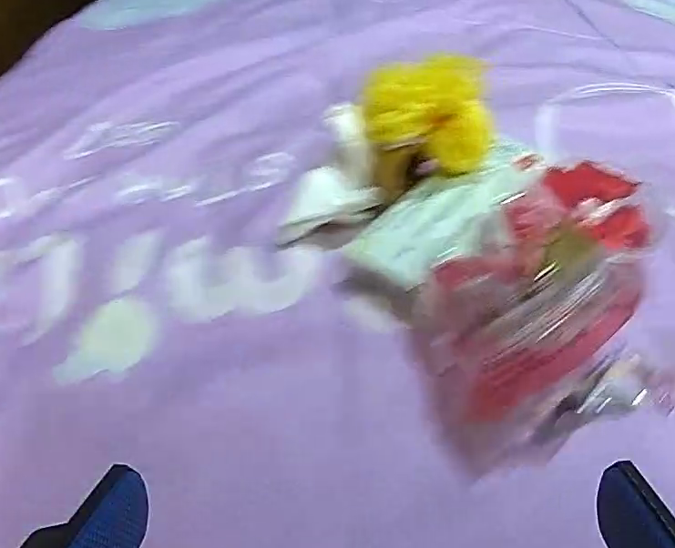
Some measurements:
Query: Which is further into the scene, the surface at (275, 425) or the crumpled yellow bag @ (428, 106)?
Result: the crumpled yellow bag @ (428, 106)
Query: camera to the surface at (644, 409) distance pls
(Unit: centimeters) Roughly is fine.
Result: 17 centimeters
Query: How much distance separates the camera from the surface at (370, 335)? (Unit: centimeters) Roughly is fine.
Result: 19 centimeters
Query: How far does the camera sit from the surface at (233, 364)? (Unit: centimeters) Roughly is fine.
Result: 19 centimeters
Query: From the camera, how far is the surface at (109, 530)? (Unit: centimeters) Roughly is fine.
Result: 9 centimeters
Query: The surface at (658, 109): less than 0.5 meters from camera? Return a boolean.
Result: true
